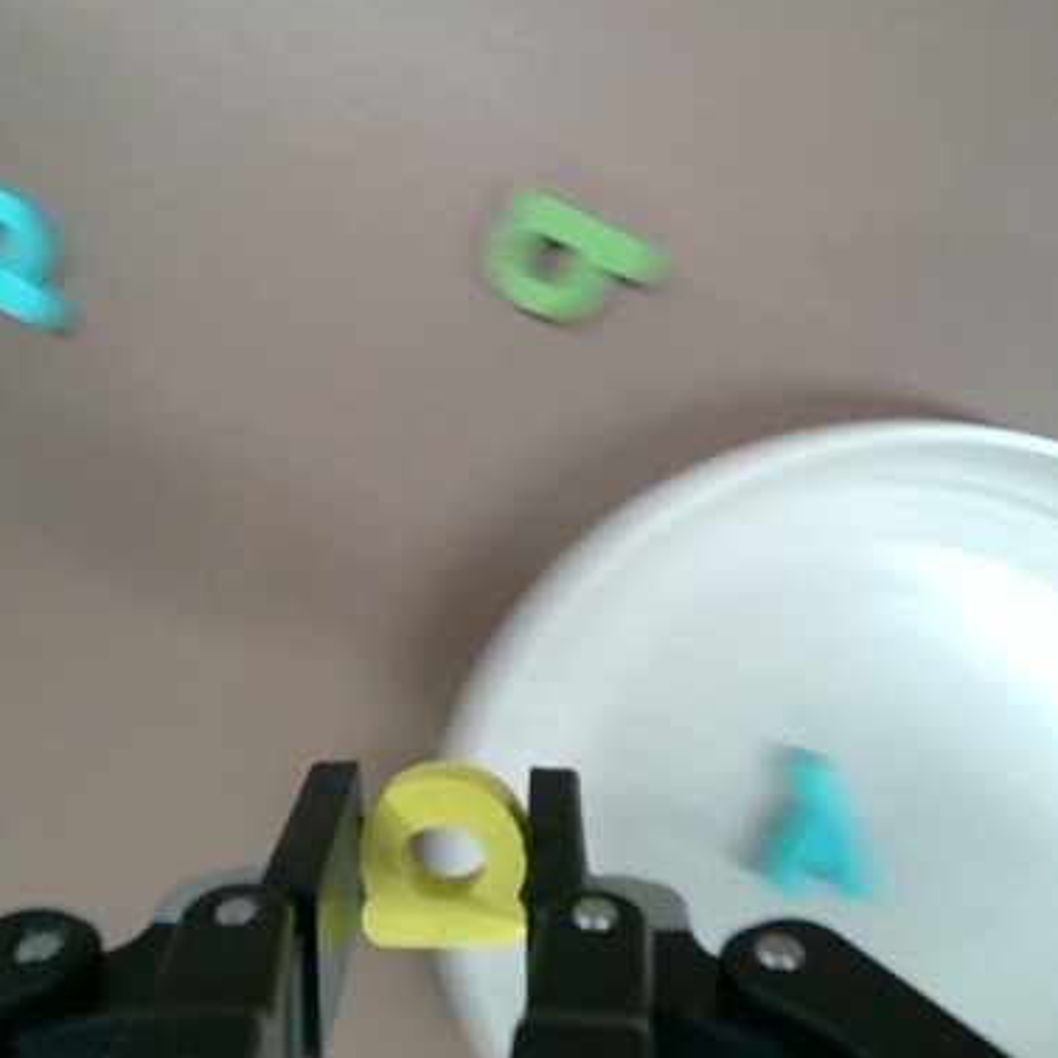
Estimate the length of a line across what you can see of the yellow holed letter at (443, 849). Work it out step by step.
Actual size ≈ 2.6 cm
Endpoints: (443, 764), (443, 947)
Size in the image = 947 - 764 = 183 px
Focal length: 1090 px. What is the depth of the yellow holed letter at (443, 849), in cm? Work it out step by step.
Distance = focal length · actual size / size in the image = 1090 · 2.6 / 183 = 15.5 cm
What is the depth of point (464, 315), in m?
0.246
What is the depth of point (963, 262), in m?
0.239
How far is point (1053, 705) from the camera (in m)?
0.245
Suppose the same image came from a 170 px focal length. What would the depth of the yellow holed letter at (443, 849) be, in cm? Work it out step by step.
Distance = focal length · actual size / size in the image = 170 · 2.6 / 183 = 2.4 cm
